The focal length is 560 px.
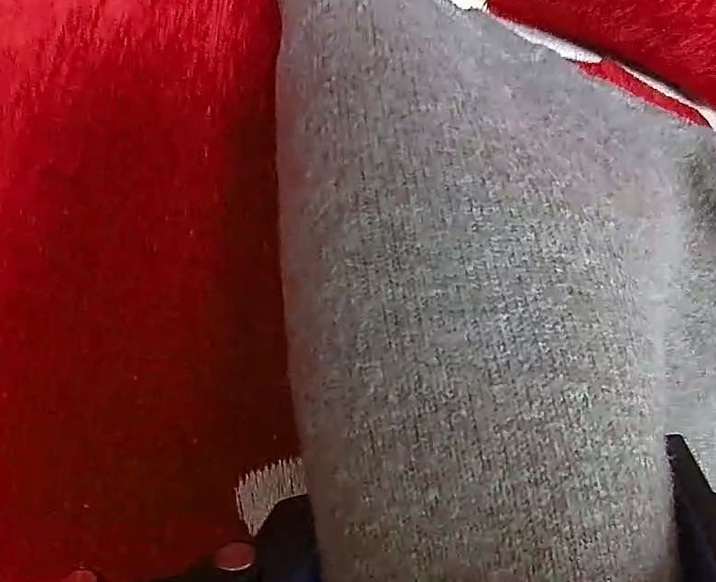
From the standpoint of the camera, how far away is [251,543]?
0.084 m

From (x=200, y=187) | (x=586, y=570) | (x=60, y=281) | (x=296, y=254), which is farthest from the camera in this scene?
(x=200, y=187)

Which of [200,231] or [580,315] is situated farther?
[200,231]

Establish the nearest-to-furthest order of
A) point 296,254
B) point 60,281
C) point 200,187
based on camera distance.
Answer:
point 296,254 < point 60,281 < point 200,187

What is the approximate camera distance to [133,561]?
107mm

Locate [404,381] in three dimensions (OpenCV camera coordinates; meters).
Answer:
(0.007, 0.014, 0.084)

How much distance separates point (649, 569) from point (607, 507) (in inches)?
0.52

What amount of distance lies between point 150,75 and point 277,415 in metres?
0.110

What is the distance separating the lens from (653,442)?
8.3 centimetres

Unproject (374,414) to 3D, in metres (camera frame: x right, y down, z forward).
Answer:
(0.002, 0.018, 0.084)

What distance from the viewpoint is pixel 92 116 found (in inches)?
5.86

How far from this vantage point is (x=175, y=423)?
0.406ft

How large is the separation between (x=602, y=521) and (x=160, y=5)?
0.647 feet

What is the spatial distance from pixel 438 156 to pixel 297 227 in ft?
0.096

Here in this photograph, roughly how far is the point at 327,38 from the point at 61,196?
8.1cm

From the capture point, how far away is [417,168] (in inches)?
3.86

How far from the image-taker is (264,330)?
0.458ft

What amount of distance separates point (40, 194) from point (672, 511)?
0.533ft

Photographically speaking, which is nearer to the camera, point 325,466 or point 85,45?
point 325,466

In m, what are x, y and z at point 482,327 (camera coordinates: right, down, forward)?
(0.019, 0.006, 0.085)

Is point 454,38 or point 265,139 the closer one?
point 454,38

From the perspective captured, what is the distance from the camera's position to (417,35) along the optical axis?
11.7 cm

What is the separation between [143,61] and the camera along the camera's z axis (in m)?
0.161
